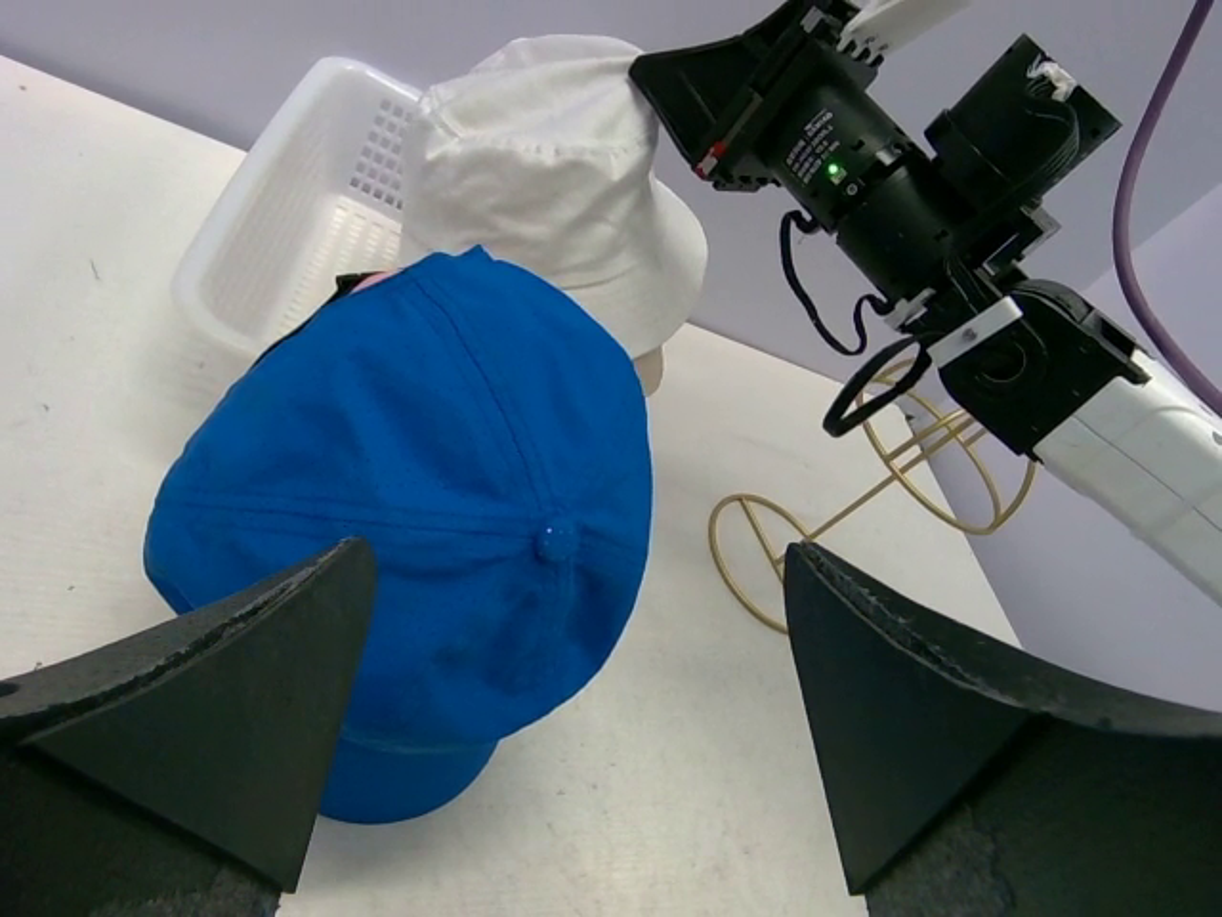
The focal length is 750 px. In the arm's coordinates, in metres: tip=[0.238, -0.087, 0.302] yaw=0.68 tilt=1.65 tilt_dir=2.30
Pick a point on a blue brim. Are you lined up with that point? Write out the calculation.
Blue brim: pixel (375, 784)
Where the gripper would land, going straight down: (252, 894)
Error right in the picture ~ 0.030 m
Error up in the picture ~ 0.039 m
Picture right, in the arm's axes = (cos(yaw), sin(yaw)) = (cos(0.68), sin(0.68)) = (0.778, 0.629)
Picture up, in the arm's axes = (-sin(yaw), cos(yaw)) = (-0.629, 0.778)
Move = error right * picture right + error up * picture up = 0.030 * (0.778, 0.629) + 0.039 * (-0.629, 0.778) = (-0.001, 0.049) m
New position = tip + move = (0.238, -0.087) + (-0.001, 0.049) = (0.237, -0.038) m
Length of the move = sqrt((-0.001)**2 + 0.049**2) = 0.049 m
Lined up (within 0.02 m)? 0.049 >= 0.02, so no
